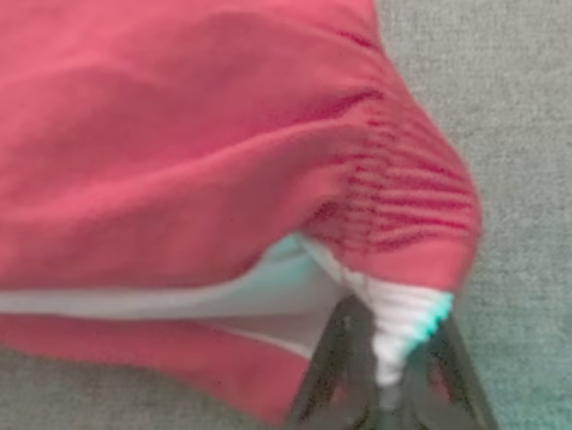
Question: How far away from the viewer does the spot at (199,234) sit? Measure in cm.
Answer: Around 9.2 centimeters.

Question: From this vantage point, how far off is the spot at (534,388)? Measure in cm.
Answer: Its depth is about 10.3 centimeters.

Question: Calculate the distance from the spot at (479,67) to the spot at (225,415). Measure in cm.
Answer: 9.6 centimeters

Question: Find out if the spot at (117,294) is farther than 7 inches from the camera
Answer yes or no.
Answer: no

